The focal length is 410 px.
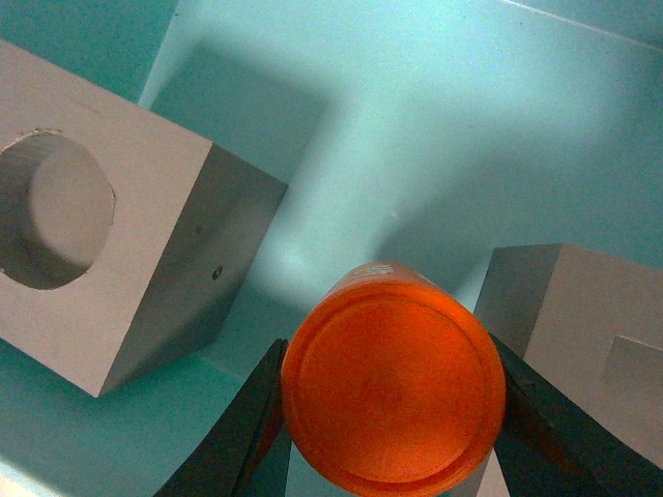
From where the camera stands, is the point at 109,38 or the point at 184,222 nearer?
the point at 184,222

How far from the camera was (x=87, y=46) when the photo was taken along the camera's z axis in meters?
0.178

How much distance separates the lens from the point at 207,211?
0.143 m

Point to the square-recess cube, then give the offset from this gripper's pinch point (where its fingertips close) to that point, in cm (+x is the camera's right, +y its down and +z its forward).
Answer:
(591, 331), offset (6.2, -0.1, 1.0)

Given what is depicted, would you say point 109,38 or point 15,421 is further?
point 109,38

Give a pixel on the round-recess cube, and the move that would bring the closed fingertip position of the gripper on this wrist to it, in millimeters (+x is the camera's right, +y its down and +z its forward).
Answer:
(115,260), offset (-78, -20, 32)

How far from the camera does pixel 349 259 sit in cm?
20.2

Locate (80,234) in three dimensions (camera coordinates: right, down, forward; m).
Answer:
(-0.091, -0.007, 0.148)

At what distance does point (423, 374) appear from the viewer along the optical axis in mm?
82

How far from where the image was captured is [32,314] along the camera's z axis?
0.135 m

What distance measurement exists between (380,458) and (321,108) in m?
0.169

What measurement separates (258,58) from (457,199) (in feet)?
0.408

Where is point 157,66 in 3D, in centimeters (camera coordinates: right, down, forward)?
(-9.3, -9.9, 21.7)

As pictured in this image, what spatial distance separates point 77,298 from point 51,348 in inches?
0.73

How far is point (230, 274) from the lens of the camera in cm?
18.8

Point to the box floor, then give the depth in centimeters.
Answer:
[414, 124], 19.9 centimeters

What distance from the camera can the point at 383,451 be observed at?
0.271 feet

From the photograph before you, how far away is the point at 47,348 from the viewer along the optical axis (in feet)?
0.440

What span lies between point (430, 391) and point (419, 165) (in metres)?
0.137

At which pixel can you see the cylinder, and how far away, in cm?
(394, 386), 8.3 cm

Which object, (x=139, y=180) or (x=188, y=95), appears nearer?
(x=139, y=180)
